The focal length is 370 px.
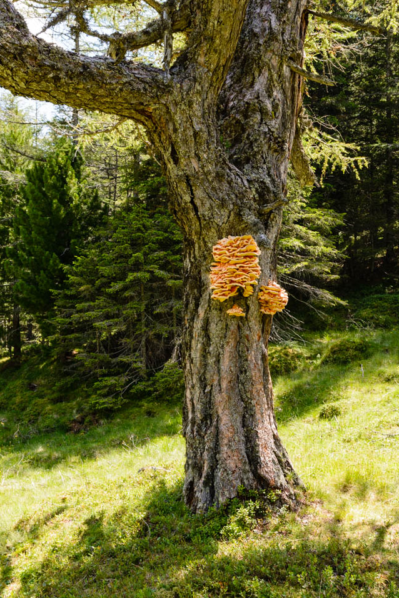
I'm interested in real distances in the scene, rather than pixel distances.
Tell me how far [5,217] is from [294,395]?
14.8 meters

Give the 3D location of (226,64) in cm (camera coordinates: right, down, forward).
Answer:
(25, -218, 341)

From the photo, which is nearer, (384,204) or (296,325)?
(296,325)

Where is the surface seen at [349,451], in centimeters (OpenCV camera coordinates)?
(191, 195, 465)

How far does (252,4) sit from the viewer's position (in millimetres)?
4042

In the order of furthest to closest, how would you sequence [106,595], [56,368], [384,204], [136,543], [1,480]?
[384,204]
[56,368]
[1,480]
[136,543]
[106,595]

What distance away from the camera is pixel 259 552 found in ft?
9.26

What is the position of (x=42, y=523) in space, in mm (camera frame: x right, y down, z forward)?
(-1867, 2666, 4350)

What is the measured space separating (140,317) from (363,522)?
28.5 ft

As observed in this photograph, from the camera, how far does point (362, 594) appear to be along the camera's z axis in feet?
7.68

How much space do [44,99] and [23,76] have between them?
0.24m

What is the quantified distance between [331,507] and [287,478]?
445 millimetres

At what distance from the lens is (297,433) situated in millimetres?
5871

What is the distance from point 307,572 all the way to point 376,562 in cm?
52

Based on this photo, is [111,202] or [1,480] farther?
[111,202]

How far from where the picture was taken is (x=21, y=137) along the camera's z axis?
1653 centimetres

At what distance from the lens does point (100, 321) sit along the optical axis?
10.5 metres

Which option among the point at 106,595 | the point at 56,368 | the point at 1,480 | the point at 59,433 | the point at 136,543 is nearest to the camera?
the point at 106,595

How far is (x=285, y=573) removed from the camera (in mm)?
2625

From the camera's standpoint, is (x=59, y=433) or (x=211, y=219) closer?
(x=211, y=219)

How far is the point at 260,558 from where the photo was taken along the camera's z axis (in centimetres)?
276

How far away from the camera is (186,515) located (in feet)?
11.4

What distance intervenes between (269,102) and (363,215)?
1450 cm
